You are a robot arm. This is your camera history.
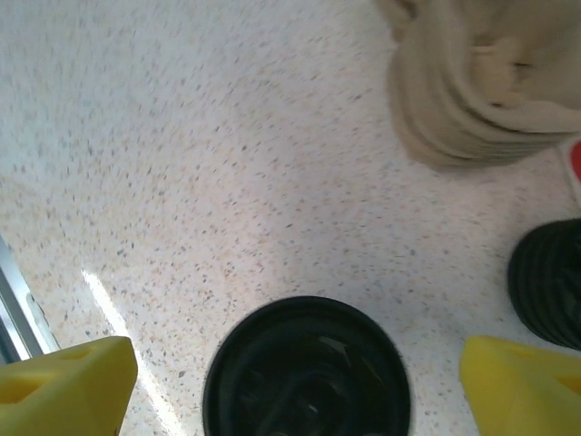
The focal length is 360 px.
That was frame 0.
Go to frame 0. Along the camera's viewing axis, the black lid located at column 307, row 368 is 0.139 m out.
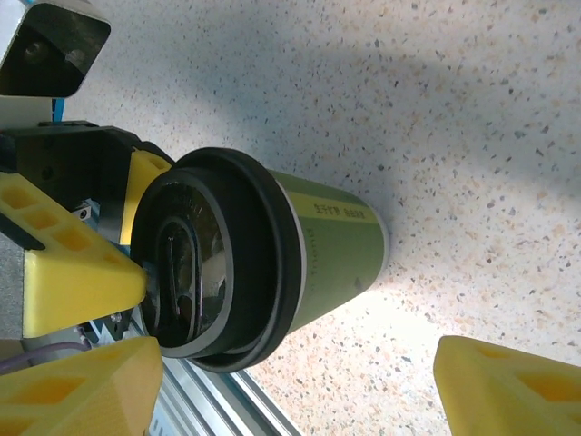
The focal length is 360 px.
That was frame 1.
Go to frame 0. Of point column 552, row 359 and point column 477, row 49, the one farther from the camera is point column 477, row 49.
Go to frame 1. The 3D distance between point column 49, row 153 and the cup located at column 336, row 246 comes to 0.141 m.
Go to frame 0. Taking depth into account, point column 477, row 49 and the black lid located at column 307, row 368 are 0.226 m apart.
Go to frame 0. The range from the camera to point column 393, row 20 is 0.269 m.
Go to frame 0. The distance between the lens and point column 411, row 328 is 0.262 m.
